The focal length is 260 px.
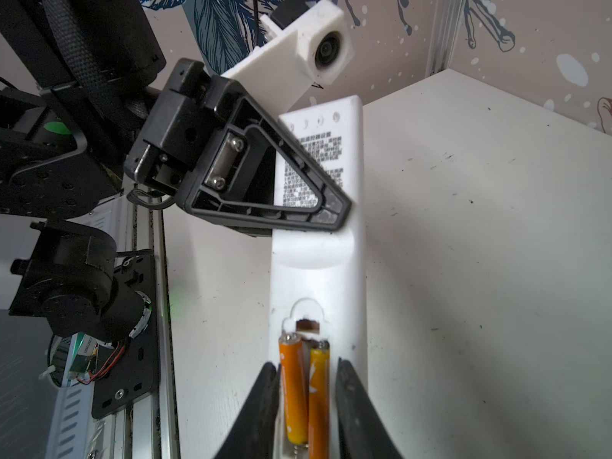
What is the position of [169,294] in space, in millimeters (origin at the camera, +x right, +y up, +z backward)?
(-195, -87, -370)

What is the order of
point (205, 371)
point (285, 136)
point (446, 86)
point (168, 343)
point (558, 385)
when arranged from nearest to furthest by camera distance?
point (285, 136) → point (558, 385) → point (205, 371) → point (168, 343) → point (446, 86)

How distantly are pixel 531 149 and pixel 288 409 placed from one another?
514mm

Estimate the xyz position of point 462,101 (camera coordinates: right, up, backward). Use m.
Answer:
(0.319, 0.245, -0.520)

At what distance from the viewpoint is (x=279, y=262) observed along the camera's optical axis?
130 mm

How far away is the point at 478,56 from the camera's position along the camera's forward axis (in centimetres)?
57.2

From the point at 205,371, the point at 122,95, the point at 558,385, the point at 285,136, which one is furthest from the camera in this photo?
the point at 205,371

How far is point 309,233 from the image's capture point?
12.6 cm

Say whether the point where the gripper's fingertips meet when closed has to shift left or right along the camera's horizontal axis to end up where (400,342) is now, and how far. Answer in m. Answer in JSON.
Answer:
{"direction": "right", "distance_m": 0.103}

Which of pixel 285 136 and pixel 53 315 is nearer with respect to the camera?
pixel 285 136

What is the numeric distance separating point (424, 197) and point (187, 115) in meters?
0.358

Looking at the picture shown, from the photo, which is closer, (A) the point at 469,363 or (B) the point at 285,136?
(B) the point at 285,136

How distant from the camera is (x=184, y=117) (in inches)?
4.80

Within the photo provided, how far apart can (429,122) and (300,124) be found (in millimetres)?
455

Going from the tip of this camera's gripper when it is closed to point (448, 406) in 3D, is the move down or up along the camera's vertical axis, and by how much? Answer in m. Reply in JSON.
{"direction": "down", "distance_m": 0.104}

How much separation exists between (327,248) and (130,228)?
474 millimetres

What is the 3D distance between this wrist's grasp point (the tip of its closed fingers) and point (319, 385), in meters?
0.016

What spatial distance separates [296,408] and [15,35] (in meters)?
0.208

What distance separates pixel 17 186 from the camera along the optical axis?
0.533 ft

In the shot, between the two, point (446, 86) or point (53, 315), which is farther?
point (446, 86)

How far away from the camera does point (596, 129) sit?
0.438 m

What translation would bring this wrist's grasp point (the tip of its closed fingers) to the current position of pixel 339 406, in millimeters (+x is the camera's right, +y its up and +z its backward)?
(12, -5, 10)

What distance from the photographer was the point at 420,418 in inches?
9.44

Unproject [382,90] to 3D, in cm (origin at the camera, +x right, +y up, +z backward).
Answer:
(19.5, 33.3, -65.4)

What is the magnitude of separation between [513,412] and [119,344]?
0.423m

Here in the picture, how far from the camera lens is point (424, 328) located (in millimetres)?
283

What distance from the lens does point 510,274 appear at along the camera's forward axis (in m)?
0.302
